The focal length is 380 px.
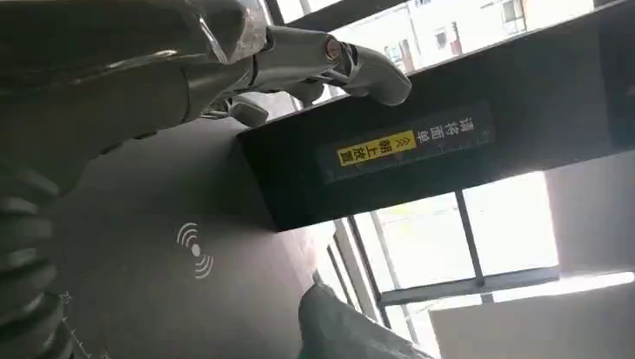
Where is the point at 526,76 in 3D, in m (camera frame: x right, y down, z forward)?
(0.240, -0.119, 0.430)

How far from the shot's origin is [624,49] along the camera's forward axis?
1.306 ft

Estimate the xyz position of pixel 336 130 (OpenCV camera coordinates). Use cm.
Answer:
(2.5, -6.6, 51.2)

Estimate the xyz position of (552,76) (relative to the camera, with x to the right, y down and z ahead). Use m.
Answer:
(0.266, -0.116, 0.423)

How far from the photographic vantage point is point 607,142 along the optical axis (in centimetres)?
42.4

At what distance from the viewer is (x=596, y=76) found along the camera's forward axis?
0.411 m

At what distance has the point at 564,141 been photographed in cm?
43.6

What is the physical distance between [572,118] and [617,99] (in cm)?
4.6

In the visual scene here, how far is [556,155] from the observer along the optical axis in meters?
0.442

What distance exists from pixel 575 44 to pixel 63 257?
52.6cm

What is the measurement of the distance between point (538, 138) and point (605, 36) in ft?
0.399

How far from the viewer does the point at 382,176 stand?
0.513m

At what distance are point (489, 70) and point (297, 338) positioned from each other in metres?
0.458

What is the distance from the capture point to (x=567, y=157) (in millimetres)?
439

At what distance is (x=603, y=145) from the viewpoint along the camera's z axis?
0.426 m

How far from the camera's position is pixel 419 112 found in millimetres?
474
